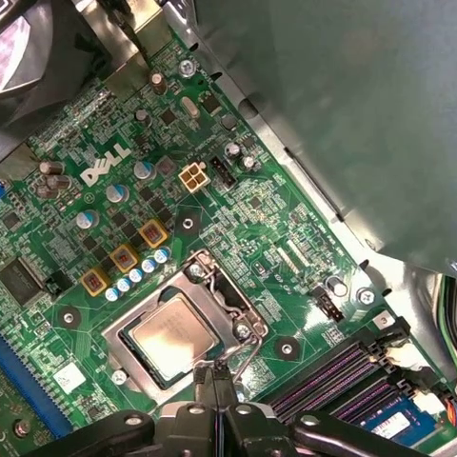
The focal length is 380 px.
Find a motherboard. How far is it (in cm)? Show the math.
Position in the image: (154, 248)
Edges: (54, 434), (323, 220)
Size in pixels = √((323 − 54)² + (434 − 220)²) = 344 px
Real size ≈ 16.3 cm
Distance = focal length × real size / size in pixels = 380 × 16.3 / 344 = 18.0 cm
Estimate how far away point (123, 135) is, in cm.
17.8
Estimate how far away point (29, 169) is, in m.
0.177
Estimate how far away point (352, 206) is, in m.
0.153
